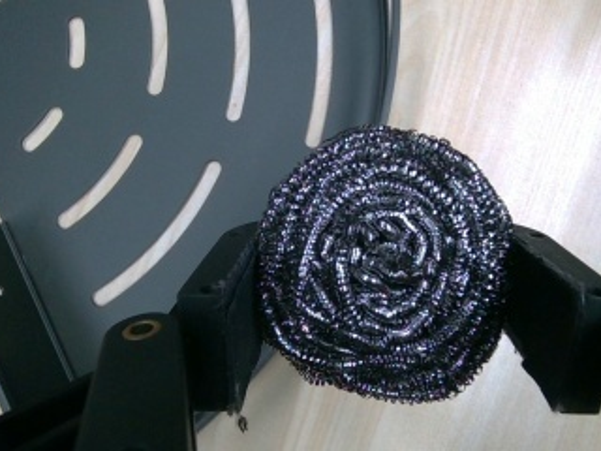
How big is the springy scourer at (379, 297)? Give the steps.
Actual size ≈ 5.7 cm
Edge pixels: (370, 396), (395, 130)
Size in the image = sqrt((395 - 370)^2 + (396 - 130)^2) = 267 px
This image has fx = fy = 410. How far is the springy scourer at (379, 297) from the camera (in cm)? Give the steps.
Depth = focal length * actual size / size in the image = 410 * 5.7 / 267 = 8.8 cm
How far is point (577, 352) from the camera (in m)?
0.070
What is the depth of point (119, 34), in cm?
19.9
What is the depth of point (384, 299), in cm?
8.4
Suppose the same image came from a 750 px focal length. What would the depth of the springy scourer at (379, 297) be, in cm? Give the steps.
Depth = focal length * actual size / size in the image = 750 * 5.7 / 267 = 16.0 cm
